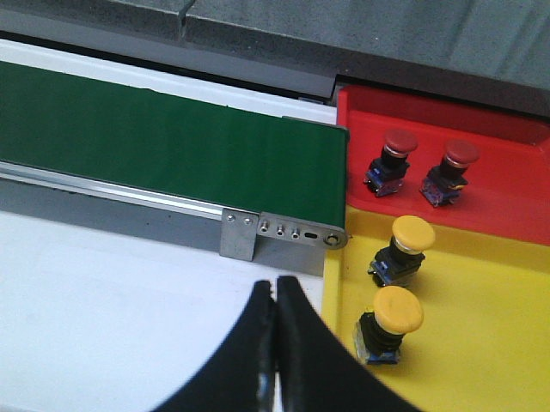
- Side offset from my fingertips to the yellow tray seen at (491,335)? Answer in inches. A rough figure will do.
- right by 8 inches
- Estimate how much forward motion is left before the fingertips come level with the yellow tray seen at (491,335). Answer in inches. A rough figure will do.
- 9 inches
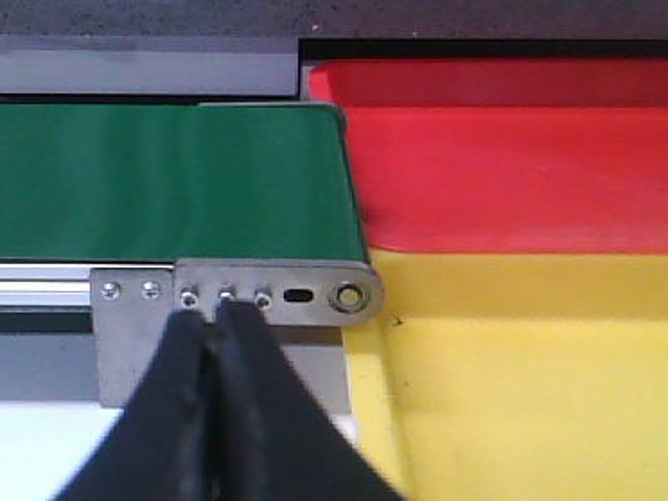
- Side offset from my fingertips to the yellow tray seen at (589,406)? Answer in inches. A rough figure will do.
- right by 6 inches
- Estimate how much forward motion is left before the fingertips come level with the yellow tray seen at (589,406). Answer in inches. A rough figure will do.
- 8 inches
